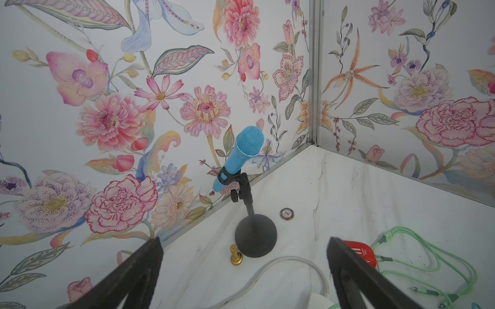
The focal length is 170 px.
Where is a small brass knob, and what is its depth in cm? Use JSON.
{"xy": [236, 259], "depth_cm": 40.8}
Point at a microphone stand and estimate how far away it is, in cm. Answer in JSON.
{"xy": [256, 230], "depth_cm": 45.3}
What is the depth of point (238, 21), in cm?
48.4
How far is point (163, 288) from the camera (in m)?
0.396
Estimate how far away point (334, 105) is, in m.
0.716
